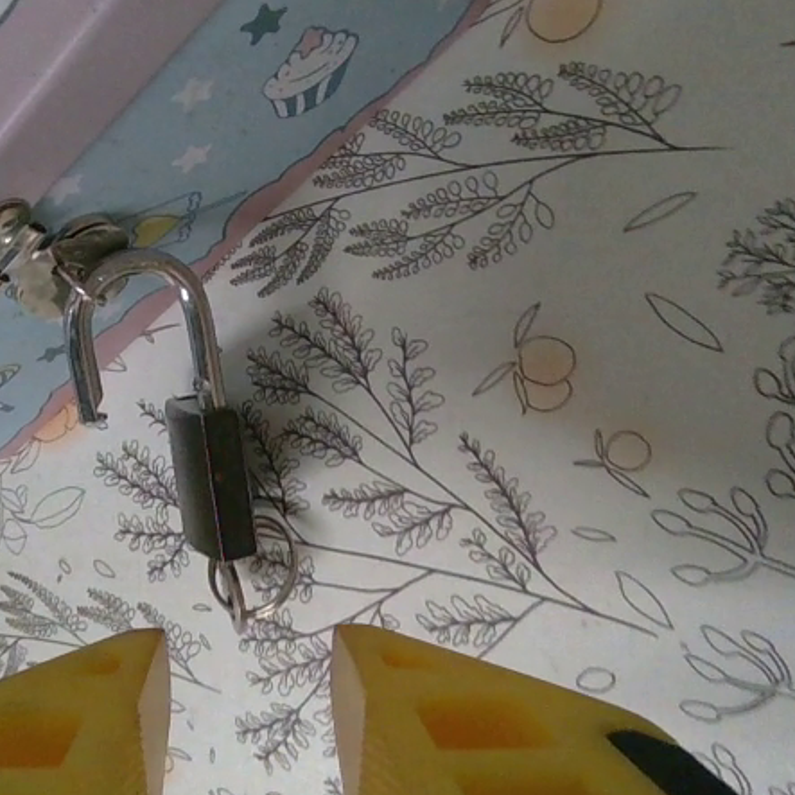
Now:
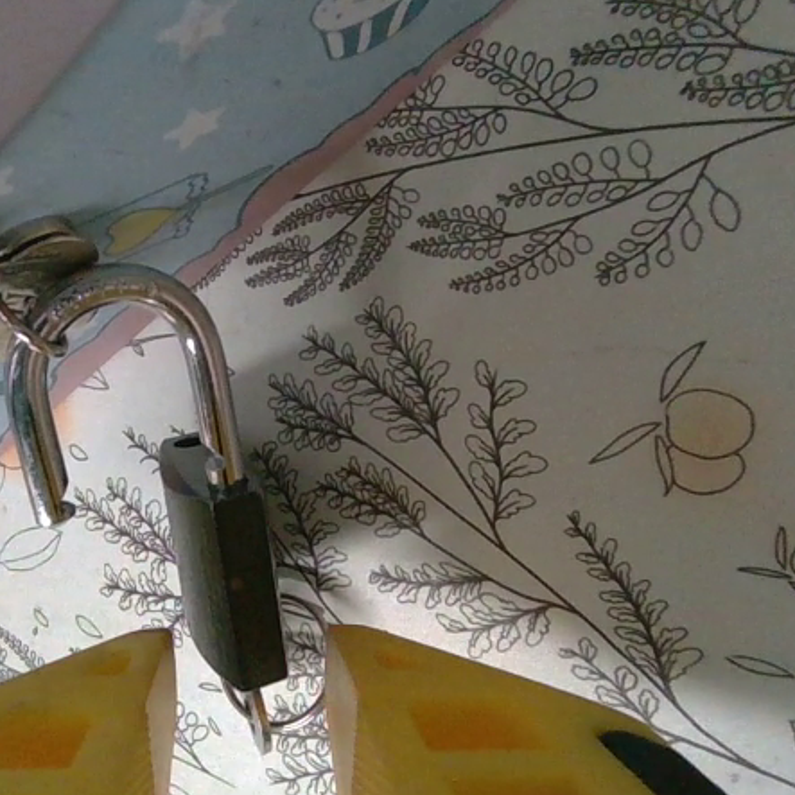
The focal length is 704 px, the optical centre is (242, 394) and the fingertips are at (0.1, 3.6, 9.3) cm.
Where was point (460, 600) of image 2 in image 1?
[388, 510]
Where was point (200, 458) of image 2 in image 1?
[195, 399]
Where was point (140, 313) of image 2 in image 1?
[153, 303]
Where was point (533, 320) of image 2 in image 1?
[429, 296]
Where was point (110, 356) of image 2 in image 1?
[128, 343]
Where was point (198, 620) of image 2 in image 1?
[190, 516]
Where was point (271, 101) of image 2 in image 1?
[241, 144]
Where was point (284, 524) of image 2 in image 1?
[259, 464]
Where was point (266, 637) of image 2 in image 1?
[240, 519]
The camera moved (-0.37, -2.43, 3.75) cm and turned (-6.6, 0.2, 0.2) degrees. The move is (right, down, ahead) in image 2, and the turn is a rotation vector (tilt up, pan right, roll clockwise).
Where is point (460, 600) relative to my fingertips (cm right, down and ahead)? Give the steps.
Same point in image 1: (388, 510)
Lens distortion: small
With the camera's turn undone = (388, 510) rotated by (6.6, -0.2, -0.2) degrees = (384, 427)
Shift in y = 427 - 600 = -173 px
Pixels from centre = 427 - 394 = 33 px
Depth = (focal length * move down - pixels from centre * move ahead) / shift = (704 * (-2.43) - 33 * 3.75) / (-173) = (-1710.72 - 123.75) / (-173) = -1834.47 / (-173) = 10.6 cm
Right of the camera = (x - centre x) * depth / focal length = (460 - 242) * 10.6 / 704 = 3.3 cm
Down from the camera = (y - centre y) * depth / focal length = (600 - 394) * 10.6 / 704 = 3.1 cm
From the fingertips = (right, down, depth) - fingertips = (3.3, 3.1, 10.6) - (0.1, 3.6, 9.3) = (3.2, -0.5, 1.3) cm
Would closing now pinch that exact spot? maybe
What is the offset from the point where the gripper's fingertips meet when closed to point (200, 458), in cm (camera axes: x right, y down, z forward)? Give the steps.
Same point in image 1: (195, 399)
Lens distortion: small
With the camera's turn undone = (195, 399) rotated by (6.6, -0.2, -0.2) degrees = (192, 318)
Shift in y = 318 - 458 = -140 px
Pixels from centre = 318 - 394 = -76 px
Depth = (focal length * move down - pixels from centre * move ahead) / shift = (704 * (-2.43) - (-76) * 3.75) / (-140) = (-1710.72 - (-285)) / (-140) = -1425.72 / (-140) = 10.2 cm
Right of the camera = (x - centre x) * depth / focal length = (200 - 242) * 10.2 / 704 = -0.6 cm
Down from the camera = (y - centre y) * depth / focal length = (458 - 394) * 10.2 / 704 = 0.9 cm
From the fingertips = (right, down, depth) - fingertips = (-0.6, 0.9, 10.2) - (0.1, 3.6, 9.3) = (-0.7, -2.7, 0.9) cm
Would closing now pinch that exact spot? no
